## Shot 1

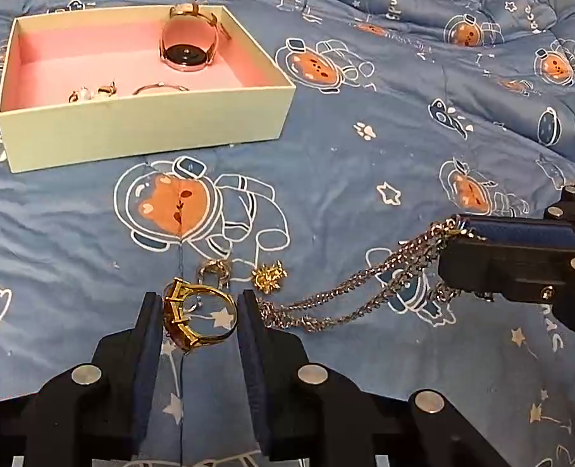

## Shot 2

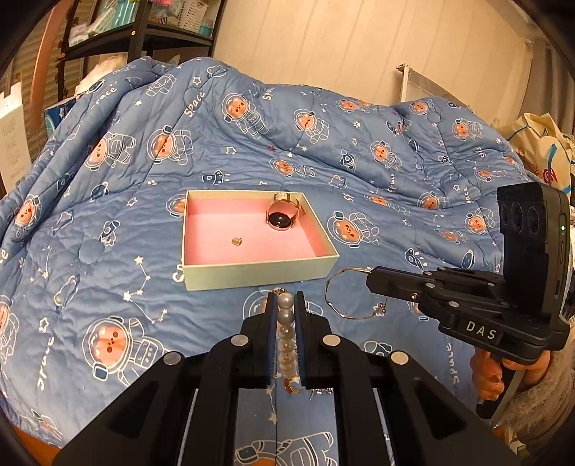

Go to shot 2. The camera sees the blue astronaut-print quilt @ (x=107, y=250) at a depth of 243 millimetres.
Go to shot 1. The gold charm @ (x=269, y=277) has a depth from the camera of 212 millimetres.
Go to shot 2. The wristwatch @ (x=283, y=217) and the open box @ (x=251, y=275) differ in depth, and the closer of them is the open box.
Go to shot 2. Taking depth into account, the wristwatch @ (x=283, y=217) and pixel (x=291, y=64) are 1196 millimetres apart.
